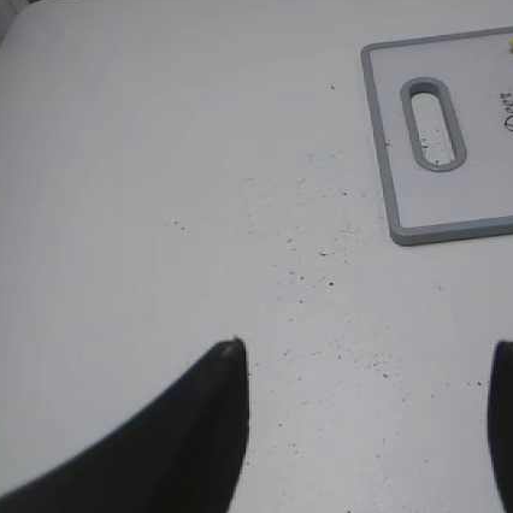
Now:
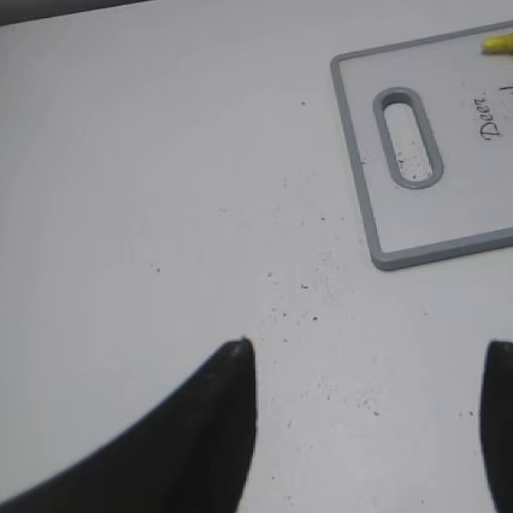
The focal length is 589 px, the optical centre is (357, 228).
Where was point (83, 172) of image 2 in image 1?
[115, 135]
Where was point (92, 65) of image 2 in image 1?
[130, 39]
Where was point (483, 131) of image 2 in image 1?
[507, 123]
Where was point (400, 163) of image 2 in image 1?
[424, 148]
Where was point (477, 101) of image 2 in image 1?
[503, 95]
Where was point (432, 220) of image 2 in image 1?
[453, 202]
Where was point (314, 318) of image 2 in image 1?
[331, 284]
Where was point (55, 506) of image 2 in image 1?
on the gripper
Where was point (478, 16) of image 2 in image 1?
[509, 18]
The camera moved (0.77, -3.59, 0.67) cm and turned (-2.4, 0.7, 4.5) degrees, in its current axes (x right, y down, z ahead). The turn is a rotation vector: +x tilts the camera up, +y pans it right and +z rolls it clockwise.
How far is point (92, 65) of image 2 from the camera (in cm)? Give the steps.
Same point in image 1: (130, 39)
Lens distortion: small
Corrected for the turn = (130, 39) rotated by (2.4, -0.7, -4.5) degrees = (103, 30)
Disparity in y = 30 - 65 = -35 px
Pixels from centre = 30 - 228 = -198 px
Depth = (focal length · move down - pixels from centre · move ahead) / disparity = (589 · (-3.59) - (-198) · 0.67) / (-35) = (-2114.51 - (-132.66)) / (-35) = -1981.85 / (-35) = 56.6 cm
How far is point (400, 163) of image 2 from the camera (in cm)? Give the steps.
Same point in image 1: (424, 148)
Lens distortion: small
Corrected for the turn = (424, 148) rotated by (2.4, -0.7, -4.5) degrees = (410, 118)
Disparity in y = 118 - 163 = -45 px
Pixels from centre = 118 - 228 = -110 px
Depth = (focal length · move down - pixels from centre · move ahead) / disparity = (589 · (-3.59) - (-110) · 0.67) / (-45) = (-2114.51 - (-73.7)) / (-45) = -2040.81 / (-45) = 45.4 cm
